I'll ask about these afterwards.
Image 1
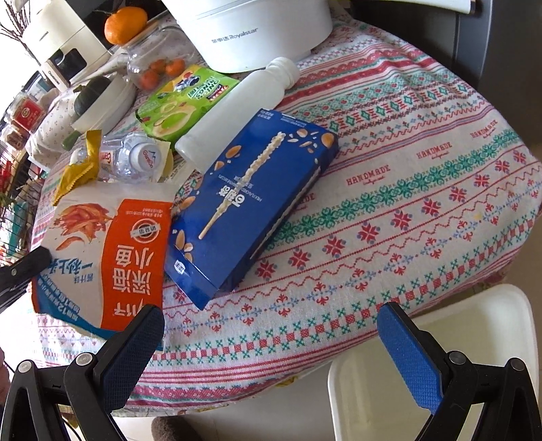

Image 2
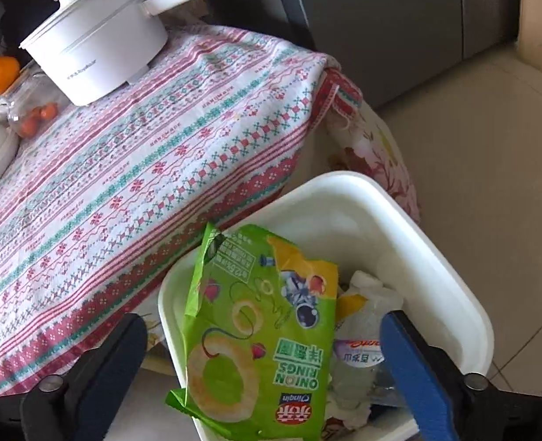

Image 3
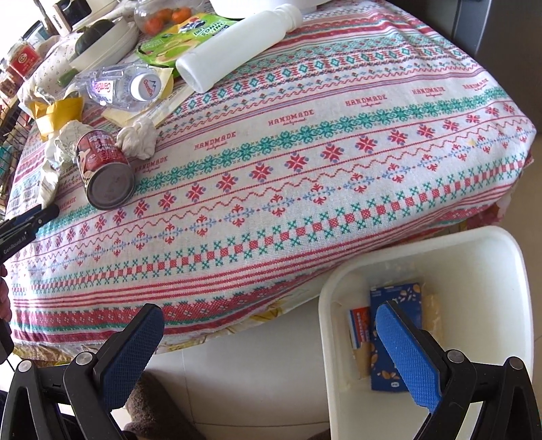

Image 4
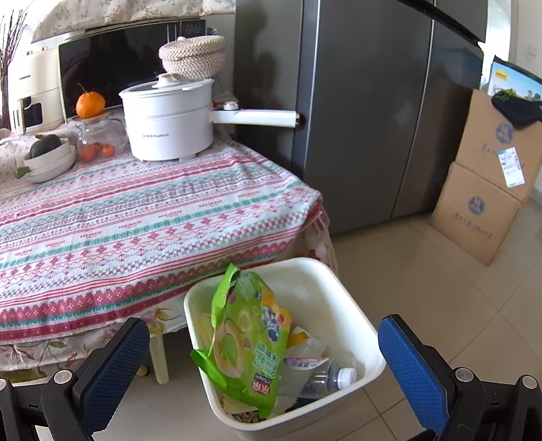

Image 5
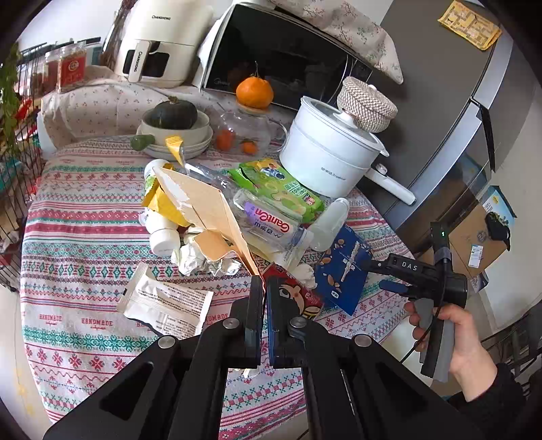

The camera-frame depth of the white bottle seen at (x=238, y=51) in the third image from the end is 22 cm.
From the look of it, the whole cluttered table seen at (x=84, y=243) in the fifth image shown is 21 cm from the camera.
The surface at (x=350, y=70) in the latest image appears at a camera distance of 44 cm.
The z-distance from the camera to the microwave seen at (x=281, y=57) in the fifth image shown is 39 cm.
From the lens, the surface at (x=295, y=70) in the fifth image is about 43 cm away.
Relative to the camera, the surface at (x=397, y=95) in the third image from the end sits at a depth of 19 cm.
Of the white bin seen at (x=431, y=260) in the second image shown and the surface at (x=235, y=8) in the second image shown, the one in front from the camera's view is the white bin seen at (x=431, y=260) in the second image shown.
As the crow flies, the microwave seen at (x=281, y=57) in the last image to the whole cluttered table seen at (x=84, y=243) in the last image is 56 cm.
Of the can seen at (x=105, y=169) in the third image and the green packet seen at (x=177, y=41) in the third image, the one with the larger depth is the green packet.
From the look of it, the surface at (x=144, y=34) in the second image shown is 44 cm from the camera.
